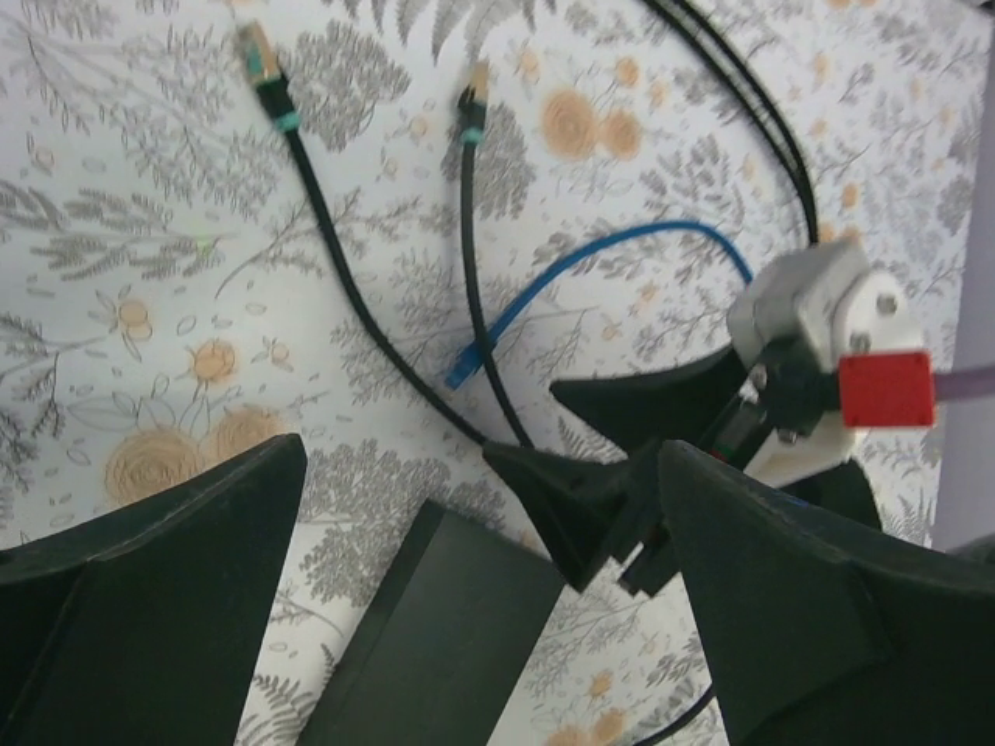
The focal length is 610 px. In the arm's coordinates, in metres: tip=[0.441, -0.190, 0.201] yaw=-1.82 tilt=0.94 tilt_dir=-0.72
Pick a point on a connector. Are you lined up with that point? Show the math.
Connector: at (268, 78)
Spot straight below the gripper: (295, 393)
Error right in the image ≈ -0.015 m
Error up in the image ≈ 0.143 m
Image right, in the arm's axes = (cos(yaw), sin(yaw)) = (cos(-1.82), sin(-1.82)) = (-0.247, -0.969)
Image up, in the arm's axes = (-sin(yaw), cos(yaw)) = (0.969, -0.247)
Move = error right × image right + error up × image up = -0.015 × (-0.247, -0.969) + 0.143 × (0.969, -0.247) = (0.142, -0.021) m
New position = tip + move = (0.441, -0.190) + (0.142, -0.021) = (0.583, -0.211) m
Length of the move = √(0.142² + (-0.021)²) = 0.144 m
Lined up (within 0.02 m)? 0.144 ≥ 0.02, so no
